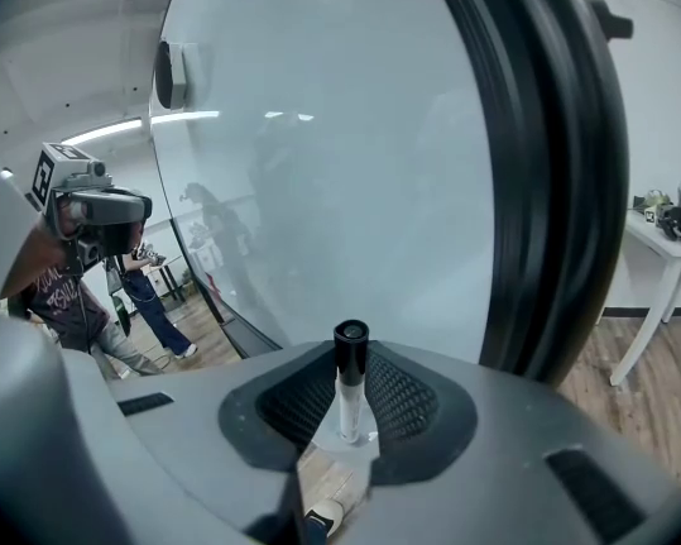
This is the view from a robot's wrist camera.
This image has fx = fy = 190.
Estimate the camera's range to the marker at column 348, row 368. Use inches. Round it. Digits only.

4

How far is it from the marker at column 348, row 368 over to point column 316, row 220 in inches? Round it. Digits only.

3

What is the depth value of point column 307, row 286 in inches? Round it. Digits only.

6

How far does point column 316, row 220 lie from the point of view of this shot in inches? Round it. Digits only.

4

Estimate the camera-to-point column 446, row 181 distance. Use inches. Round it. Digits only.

2

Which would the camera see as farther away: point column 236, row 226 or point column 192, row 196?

point column 192, row 196

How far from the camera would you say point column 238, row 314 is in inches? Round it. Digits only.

17

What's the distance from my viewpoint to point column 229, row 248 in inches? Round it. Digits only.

10

